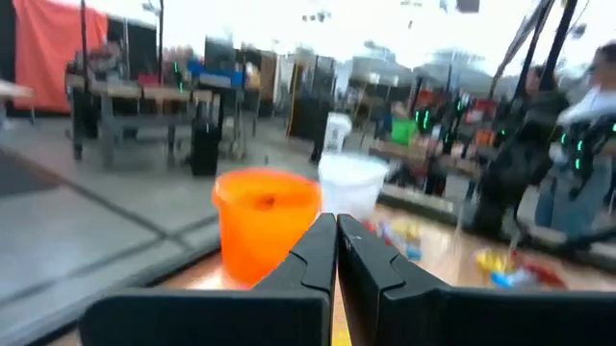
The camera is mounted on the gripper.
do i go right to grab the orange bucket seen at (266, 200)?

nope

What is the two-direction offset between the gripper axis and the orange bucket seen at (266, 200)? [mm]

80 mm to the left, 148 mm down

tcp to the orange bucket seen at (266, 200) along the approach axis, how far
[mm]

~351 mm

